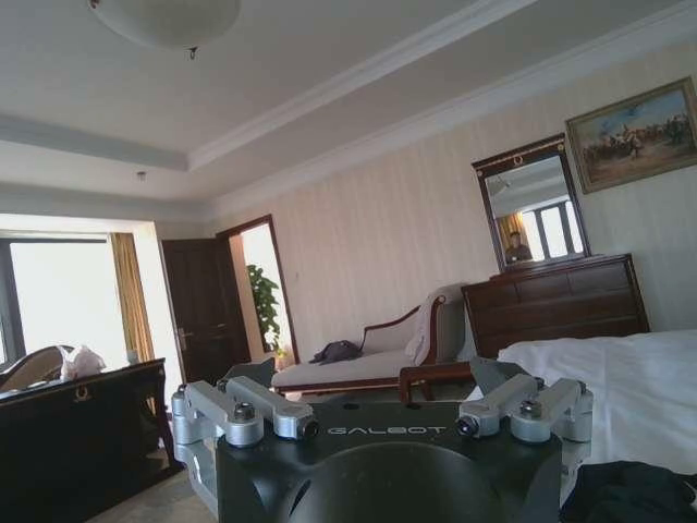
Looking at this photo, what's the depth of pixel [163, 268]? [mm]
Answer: 4677
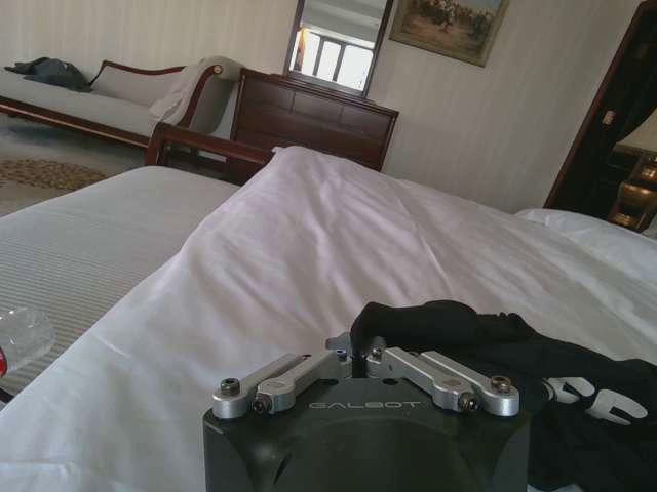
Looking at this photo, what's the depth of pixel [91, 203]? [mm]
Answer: 1019
